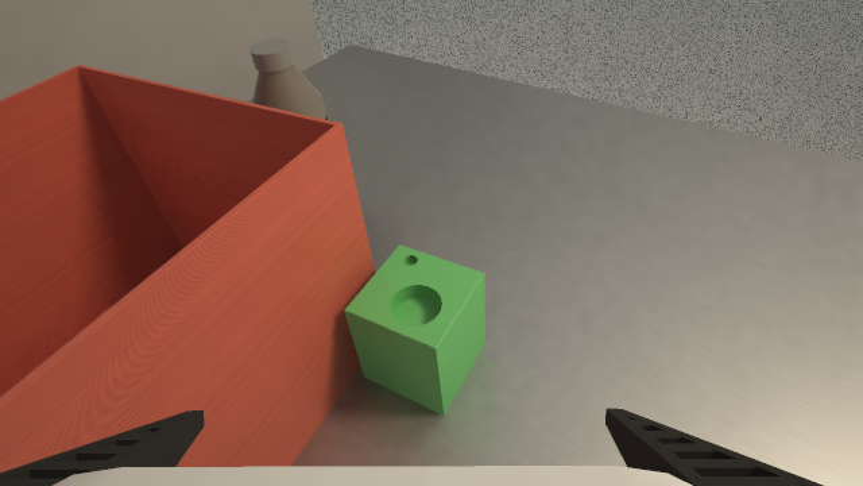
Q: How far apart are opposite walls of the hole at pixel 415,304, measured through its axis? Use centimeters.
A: 3.0 centimetres
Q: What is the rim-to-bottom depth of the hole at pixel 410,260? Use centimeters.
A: 0.6 centimetres
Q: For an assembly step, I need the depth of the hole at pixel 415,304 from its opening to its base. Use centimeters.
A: 1.1 centimetres
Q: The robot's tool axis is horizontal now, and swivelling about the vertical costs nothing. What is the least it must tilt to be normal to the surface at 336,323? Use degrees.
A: 0 deg
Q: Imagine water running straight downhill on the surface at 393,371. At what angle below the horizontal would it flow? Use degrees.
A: 90 deg
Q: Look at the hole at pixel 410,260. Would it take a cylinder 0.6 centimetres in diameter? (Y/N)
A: Y
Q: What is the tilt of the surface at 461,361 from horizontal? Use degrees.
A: 90 deg
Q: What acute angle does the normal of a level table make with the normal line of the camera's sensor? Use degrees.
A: 47 deg
